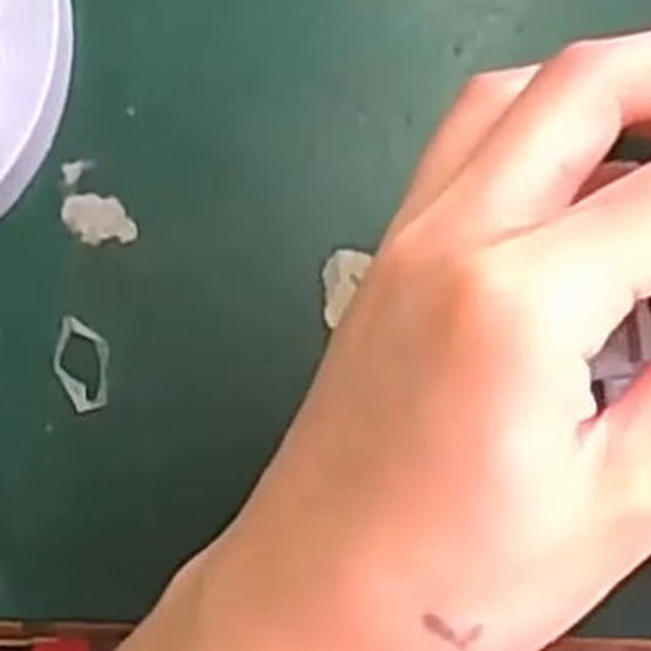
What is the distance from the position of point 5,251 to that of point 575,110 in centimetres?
12.7

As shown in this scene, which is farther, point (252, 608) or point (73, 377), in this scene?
point (73, 377)

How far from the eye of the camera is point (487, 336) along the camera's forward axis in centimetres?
19.2

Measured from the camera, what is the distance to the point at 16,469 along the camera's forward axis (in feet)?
0.882

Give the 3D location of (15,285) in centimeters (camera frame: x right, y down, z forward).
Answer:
(-7.0, -0.9, 27.5)

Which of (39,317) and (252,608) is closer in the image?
(252,608)

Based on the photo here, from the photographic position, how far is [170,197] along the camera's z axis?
0.276 m

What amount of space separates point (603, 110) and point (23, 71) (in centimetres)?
12.1

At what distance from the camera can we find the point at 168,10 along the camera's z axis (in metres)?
0.281

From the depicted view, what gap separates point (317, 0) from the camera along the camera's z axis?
0.924 ft

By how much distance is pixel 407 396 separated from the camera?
7.80 inches

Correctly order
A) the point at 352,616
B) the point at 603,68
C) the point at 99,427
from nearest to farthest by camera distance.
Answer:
1. the point at 352,616
2. the point at 603,68
3. the point at 99,427

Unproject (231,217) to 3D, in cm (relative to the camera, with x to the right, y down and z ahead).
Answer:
(-2.1, -2.4, 27.8)

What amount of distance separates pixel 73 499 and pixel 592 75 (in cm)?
13.6

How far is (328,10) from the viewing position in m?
0.281

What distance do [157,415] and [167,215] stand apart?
0.044 meters

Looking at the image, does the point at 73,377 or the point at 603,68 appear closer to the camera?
the point at 603,68

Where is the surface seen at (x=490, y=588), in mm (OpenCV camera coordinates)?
(27, 43, 200)

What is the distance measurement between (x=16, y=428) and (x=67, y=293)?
0.106 ft

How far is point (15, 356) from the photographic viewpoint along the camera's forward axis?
273 mm

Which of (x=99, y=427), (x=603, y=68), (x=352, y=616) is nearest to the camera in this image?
(x=352, y=616)

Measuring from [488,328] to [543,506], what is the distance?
0.031 meters

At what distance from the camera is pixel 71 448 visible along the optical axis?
27.0cm
